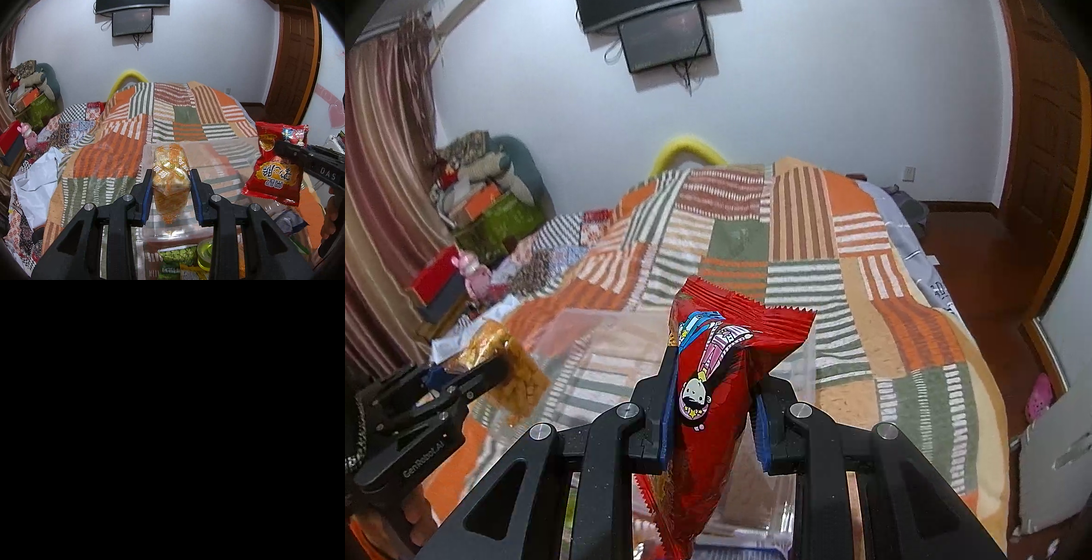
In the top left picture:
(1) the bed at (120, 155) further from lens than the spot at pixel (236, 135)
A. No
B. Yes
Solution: A
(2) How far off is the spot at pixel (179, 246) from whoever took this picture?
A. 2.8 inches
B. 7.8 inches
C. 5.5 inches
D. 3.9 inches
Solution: C
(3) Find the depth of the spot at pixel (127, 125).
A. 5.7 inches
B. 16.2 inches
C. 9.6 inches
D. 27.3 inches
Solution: B
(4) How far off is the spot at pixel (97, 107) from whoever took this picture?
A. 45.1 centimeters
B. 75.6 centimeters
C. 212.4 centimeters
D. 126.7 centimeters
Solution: B
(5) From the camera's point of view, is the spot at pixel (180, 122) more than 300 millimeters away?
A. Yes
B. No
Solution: A
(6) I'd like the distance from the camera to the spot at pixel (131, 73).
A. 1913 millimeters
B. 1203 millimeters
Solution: B
